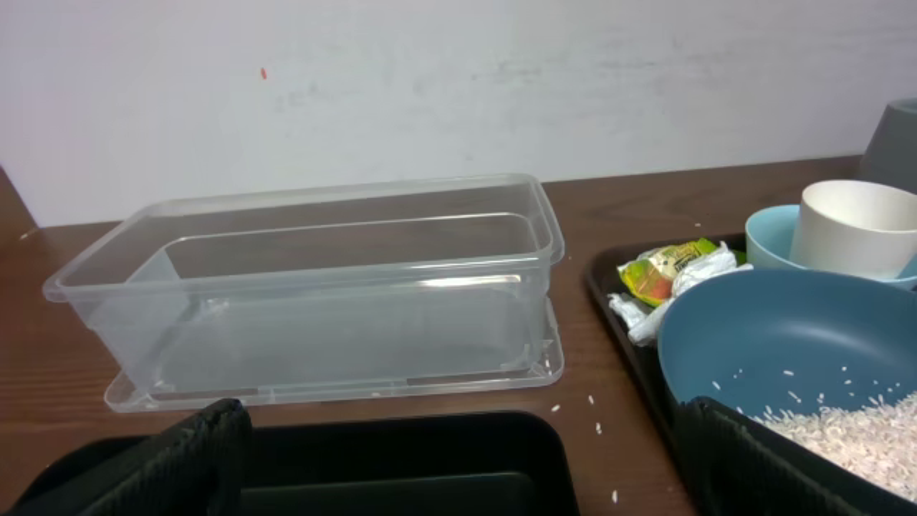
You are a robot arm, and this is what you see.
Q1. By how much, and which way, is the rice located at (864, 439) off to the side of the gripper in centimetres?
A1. right by 22.3

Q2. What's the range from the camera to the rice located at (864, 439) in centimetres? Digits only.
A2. 25.5

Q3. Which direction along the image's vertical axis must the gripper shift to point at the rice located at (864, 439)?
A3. down

